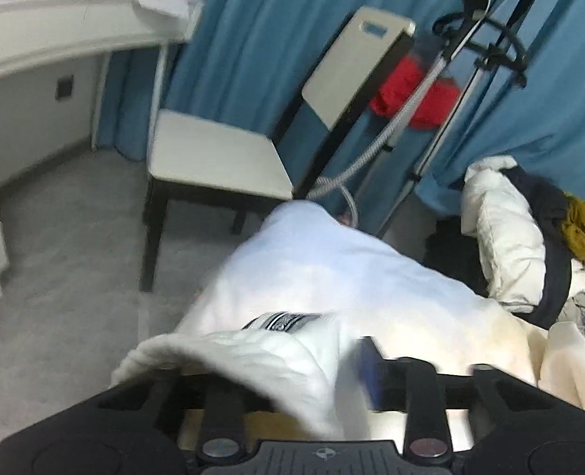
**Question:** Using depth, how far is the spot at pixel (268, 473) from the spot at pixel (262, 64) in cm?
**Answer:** 140

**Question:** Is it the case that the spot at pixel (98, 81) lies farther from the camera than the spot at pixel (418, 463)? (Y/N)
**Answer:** Y

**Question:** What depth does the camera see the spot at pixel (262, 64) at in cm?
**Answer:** 126

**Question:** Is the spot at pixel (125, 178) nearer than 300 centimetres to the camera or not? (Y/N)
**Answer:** Y

